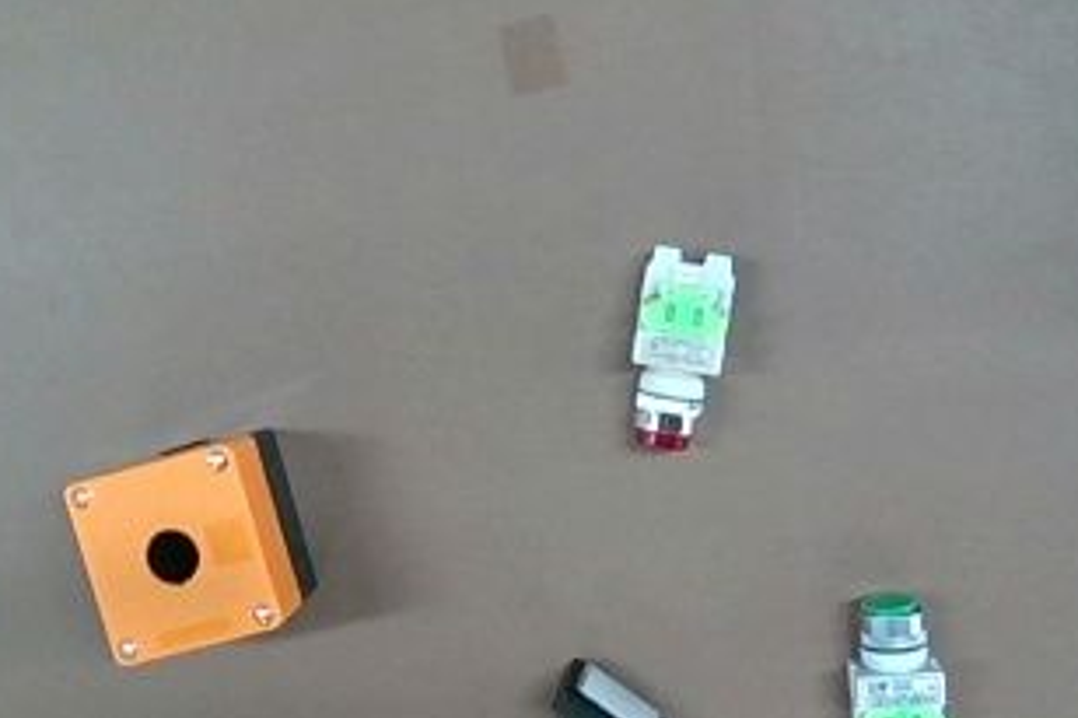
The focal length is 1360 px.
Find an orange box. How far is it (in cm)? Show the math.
Position in the image: (194, 544)
Opposite edges: (166, 456), (219, 641)
Span in pixels = √((219 − 166)² + (641 − 456)²) = 192 px
True span ≈ 7.6 cm
Depth = focal length × true span ÷ span in pixels = 1360 × 7.6 ÷ 192 = 53.8 cm
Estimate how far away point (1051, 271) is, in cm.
57.2
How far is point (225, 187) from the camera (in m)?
0.582
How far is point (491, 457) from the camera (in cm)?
59.1
